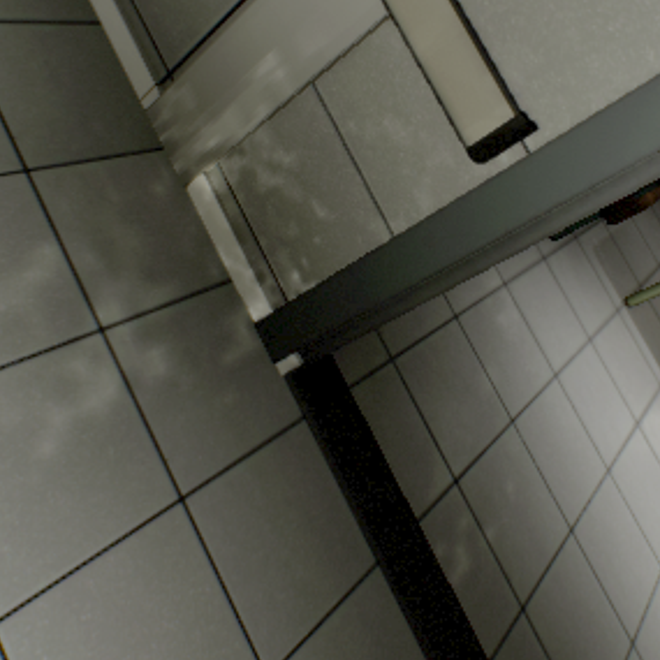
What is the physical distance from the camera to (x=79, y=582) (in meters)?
1.95

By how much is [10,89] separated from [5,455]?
1.04m

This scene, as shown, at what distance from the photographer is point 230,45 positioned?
2189 millimetres

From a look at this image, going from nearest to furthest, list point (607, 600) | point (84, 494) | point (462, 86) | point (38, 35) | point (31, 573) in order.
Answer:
point (462, 86) < point (31, 573) < point (84, 494) < point (38, 35) < point (607, 600)

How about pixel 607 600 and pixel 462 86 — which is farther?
pixel 607 600

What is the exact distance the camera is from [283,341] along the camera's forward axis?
2.46 metres

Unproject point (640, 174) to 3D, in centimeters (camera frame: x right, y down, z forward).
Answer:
(71, -35, 159)

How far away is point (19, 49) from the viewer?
2280mm

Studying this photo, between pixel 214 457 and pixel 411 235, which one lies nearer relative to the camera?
pixel 411 235

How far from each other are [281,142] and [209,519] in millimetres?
1069

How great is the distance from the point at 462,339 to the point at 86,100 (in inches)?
69.1

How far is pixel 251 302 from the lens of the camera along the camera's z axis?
2501mm

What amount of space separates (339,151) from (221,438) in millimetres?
893

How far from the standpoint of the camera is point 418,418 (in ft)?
9.41

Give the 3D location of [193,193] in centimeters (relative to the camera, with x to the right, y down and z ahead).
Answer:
(-45, -47, 251)

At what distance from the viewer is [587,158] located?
1.63 m

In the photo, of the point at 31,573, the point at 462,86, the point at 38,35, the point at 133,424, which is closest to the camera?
the point at 462,86

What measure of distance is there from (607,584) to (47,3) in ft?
10.2

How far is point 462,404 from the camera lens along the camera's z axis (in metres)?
3.06

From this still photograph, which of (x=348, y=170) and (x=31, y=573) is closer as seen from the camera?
(x=31, y=573)

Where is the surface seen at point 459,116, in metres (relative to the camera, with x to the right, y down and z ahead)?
(0.32, -0.53, 1.77)

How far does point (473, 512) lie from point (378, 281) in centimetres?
117

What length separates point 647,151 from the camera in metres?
1.54
